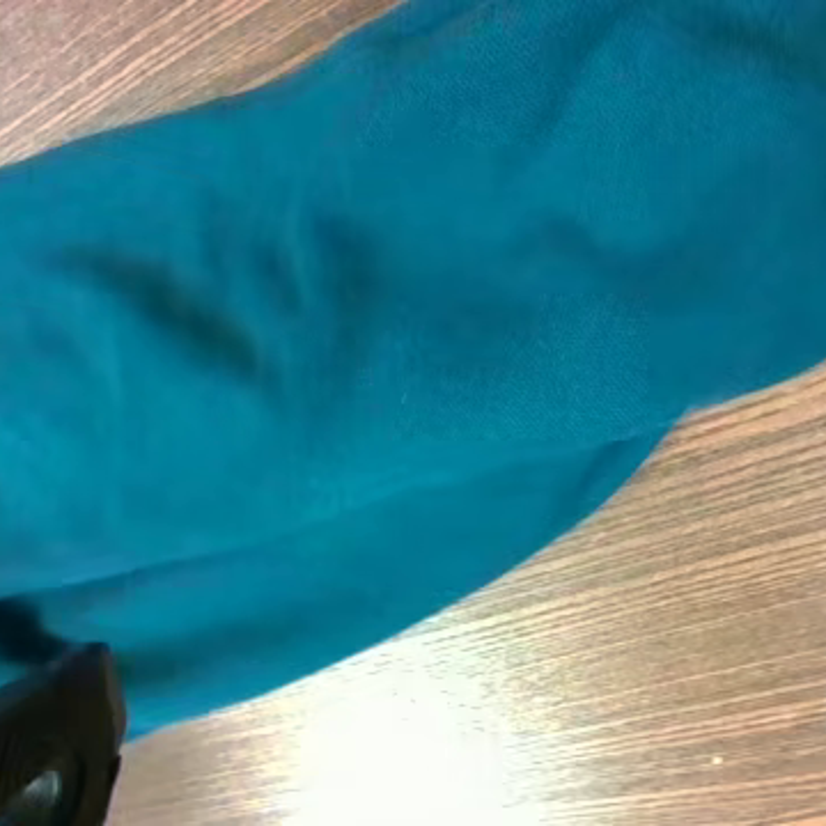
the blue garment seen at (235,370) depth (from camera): 217 millimeters
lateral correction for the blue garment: Left
